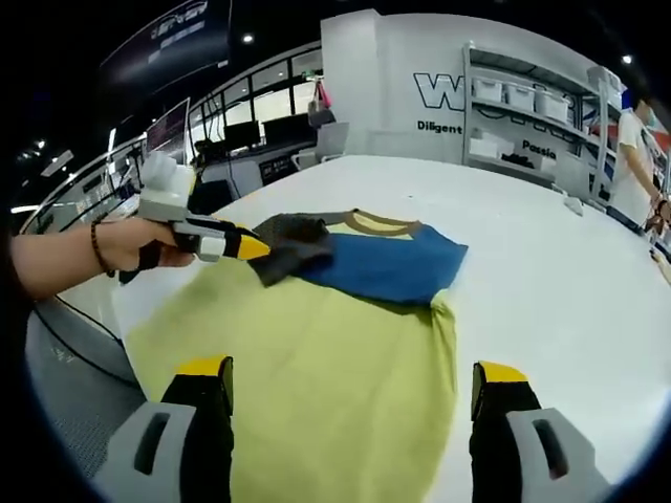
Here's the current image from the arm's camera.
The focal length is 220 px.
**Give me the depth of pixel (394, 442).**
~0.11 meters

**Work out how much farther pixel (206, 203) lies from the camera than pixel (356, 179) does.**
~1.53 meters

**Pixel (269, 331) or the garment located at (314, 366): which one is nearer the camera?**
the garment located at (314, 366)

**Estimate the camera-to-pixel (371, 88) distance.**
~1.88 meters

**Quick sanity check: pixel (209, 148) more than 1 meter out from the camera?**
yes

